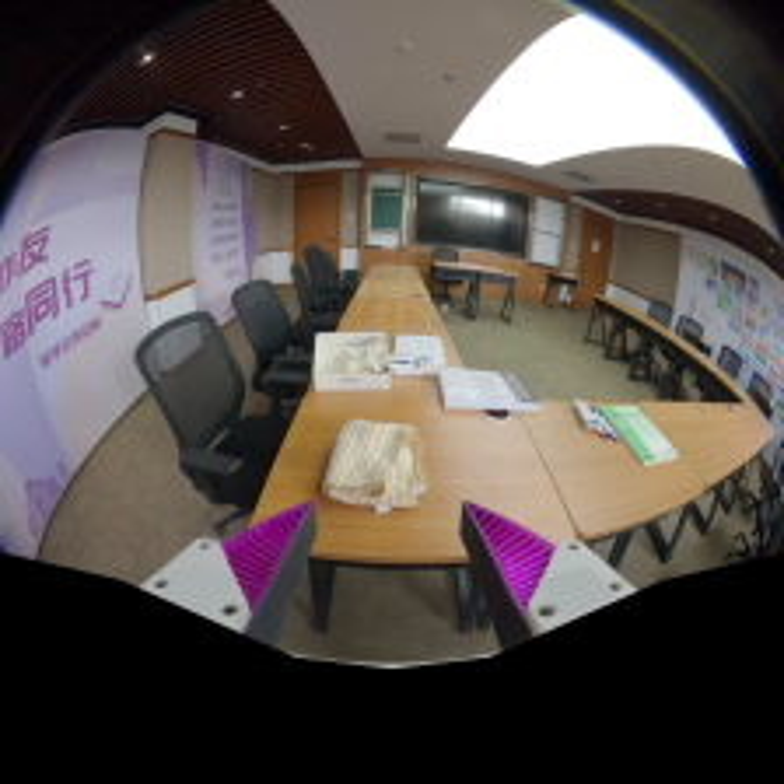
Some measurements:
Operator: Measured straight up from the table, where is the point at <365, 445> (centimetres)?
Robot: 6.3
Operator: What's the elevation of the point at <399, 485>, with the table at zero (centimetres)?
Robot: 4.0
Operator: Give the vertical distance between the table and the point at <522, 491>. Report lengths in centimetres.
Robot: 0.0
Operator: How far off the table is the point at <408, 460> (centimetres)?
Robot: 4.6
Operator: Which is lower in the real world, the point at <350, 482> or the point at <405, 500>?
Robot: point at <405, 500>
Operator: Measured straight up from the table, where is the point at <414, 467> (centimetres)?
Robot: 4.0
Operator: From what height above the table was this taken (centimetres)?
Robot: 43.5
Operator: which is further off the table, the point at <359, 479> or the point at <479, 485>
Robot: point at <359, 479>
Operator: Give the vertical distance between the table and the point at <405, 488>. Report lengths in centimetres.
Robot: 3.9
